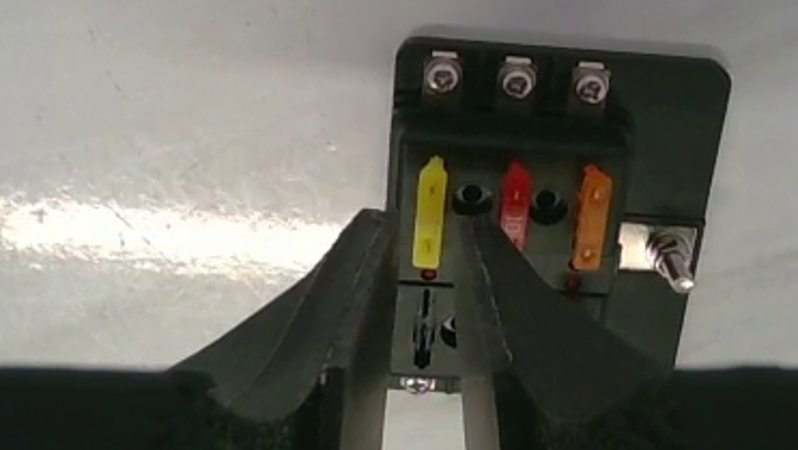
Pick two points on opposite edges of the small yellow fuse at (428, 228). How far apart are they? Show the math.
Actual size ≈ 2.4 cm
Edges: (426, 268), (433, 158)
Size in pixels = √((433 − 426)² + (268 − 158)²) = 110 px
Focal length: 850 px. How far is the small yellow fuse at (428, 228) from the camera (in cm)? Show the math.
Distance = focal length × actual size / size in pixels = 850 × 2.4 / 110 = 18.5 cm
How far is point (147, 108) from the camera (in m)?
0.18
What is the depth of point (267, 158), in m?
0.19
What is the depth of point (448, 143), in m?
0.17
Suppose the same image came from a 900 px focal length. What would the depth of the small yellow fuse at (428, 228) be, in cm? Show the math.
Distance = focal length × actual size / size in pixels = 900 × 2.4 / 110 = 19.6 cm
